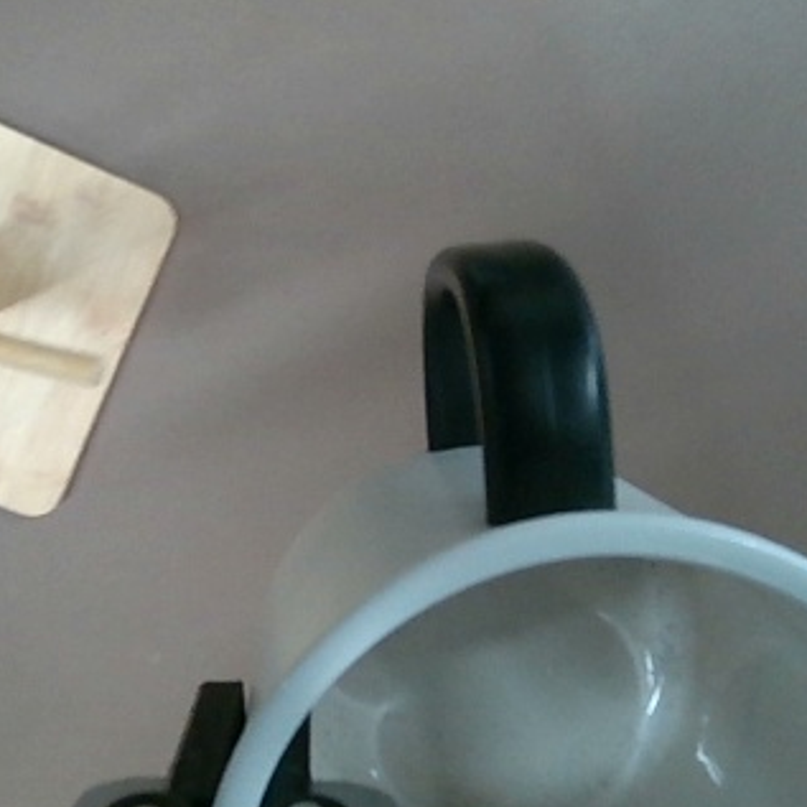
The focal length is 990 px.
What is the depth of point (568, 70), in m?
0.467
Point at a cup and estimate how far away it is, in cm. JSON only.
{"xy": [584, 663], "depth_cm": 19.4}
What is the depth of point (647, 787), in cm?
19.0
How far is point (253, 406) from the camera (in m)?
0.477
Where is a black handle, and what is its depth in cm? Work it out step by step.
Location: (510, 327)
Opposite edges: (500, 245), (527, 518)
Apparent size = √((527 - 500)² + (518 - 245)²) = 274 px
Actual size ≈ 3.6 cm
Distance from the camera = focal length · actual size / apparent size = 990 · 3.6 / 274 = 13.0 cm
